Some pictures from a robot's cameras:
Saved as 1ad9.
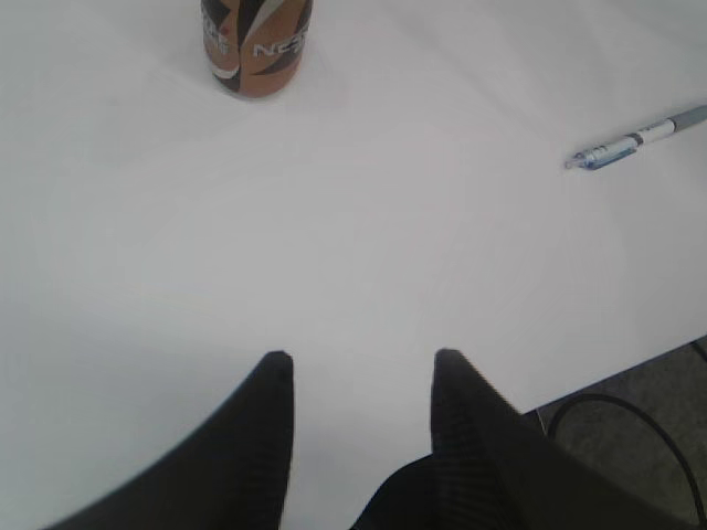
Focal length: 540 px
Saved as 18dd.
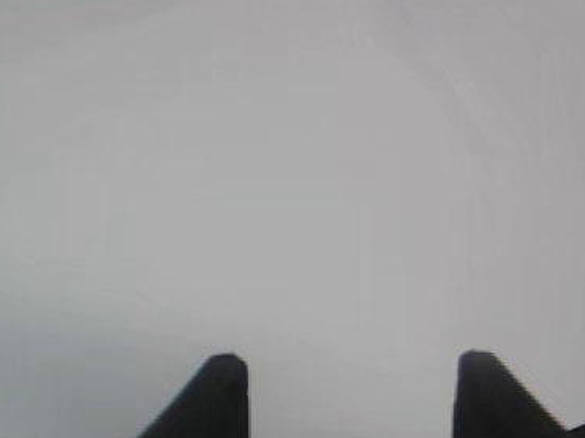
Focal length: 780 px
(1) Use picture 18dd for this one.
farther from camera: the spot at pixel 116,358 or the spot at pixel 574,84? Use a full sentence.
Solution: Between the spot at pixel 116,358 and the spot at pixel 574,84, the object deeper in the scene is the spot at pixel 574,84.
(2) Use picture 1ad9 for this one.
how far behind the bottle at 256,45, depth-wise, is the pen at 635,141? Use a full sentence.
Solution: The distance from the camera to the pen at 635,141 exceeds that to the bottle at 256,45 by 111 mm.
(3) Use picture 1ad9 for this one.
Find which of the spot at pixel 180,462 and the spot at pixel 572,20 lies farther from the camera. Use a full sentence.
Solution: Between the spot at pixel 180,462 and the spot at pixel 572,20, the one lying at greater depth is the spot at pixel 572,20.
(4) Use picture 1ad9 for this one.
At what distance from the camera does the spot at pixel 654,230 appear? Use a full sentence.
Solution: From the lens, the spot at pixel 654,230 is about 394 mm away.
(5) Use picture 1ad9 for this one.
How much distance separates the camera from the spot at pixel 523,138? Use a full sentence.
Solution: From the lens, the spot at pixel 523,138 is about 383 mm away.
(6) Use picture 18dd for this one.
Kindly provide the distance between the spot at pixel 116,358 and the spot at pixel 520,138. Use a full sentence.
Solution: The spot at pixel 116,358 and the spot at pixel 520,138 are 202 mm apart.
